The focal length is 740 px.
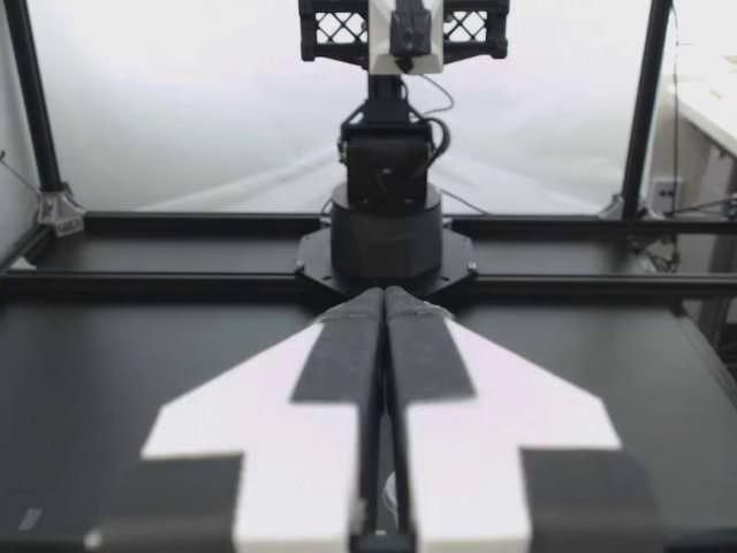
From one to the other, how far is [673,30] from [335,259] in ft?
1.604

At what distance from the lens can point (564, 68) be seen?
3.288 feet

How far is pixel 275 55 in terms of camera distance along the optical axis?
1046 mm

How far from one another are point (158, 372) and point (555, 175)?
647mm

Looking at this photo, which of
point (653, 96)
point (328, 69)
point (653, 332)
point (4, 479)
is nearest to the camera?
point (4, 479)

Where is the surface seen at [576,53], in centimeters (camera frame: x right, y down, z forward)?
(24.9, -29.5, 98.8)

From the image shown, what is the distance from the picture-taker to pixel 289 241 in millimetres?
910

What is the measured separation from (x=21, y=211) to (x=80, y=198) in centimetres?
15.0

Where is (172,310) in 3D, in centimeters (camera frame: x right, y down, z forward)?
(-22.7, 3.9, 76.1)

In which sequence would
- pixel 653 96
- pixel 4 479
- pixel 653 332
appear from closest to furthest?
pixel 4 479 → pixel 653 332 → pixel 653 96

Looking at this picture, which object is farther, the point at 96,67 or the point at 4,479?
the point at 96,67

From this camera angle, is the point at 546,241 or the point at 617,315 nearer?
the point at 617,315

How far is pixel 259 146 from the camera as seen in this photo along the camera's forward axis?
1.102m

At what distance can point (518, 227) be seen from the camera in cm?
93.9

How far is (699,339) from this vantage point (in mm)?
715

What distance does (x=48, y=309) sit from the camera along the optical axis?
2.509 feet

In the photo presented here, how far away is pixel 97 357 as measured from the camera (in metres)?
0.685

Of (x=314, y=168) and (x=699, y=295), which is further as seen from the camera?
(x=314, y=168)

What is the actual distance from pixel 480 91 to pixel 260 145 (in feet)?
1.097

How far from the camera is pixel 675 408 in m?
0.618

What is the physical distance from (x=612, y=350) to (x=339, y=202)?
12.39 inches

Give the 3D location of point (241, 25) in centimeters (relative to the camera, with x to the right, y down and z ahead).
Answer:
(-20.7, -34.1, 101.5)

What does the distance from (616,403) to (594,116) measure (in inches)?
20.52
